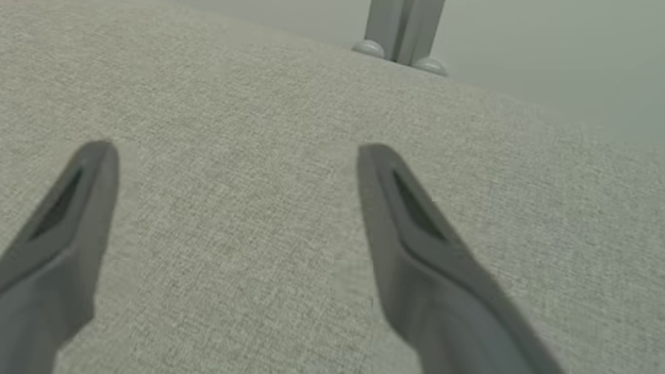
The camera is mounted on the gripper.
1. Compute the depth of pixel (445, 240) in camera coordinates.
about 89 millimeters
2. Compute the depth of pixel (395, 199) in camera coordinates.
about 95 millimeters
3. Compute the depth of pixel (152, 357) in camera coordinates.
about 203 millimeters
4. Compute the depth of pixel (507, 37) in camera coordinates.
about 665 millimeters
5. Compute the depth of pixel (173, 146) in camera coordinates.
about 284 millimeters
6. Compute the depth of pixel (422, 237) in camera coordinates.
about 88 millimeters
